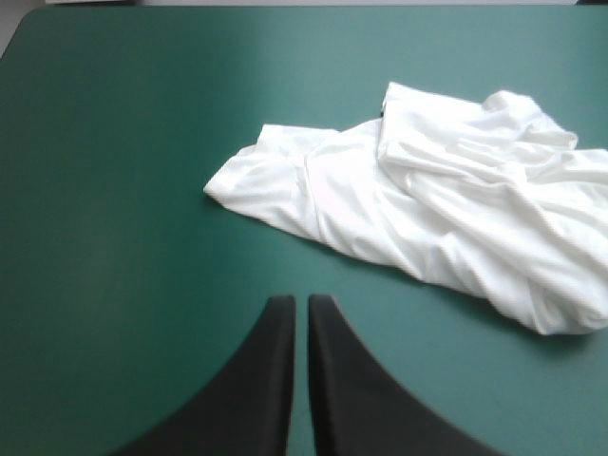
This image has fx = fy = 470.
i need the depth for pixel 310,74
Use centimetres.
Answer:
57.6 cm
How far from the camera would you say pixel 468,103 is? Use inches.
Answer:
21.5 in
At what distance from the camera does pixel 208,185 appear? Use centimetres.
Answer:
44.9 cm
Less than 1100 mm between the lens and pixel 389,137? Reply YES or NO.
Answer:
YES
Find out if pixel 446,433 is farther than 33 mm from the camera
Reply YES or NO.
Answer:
YES
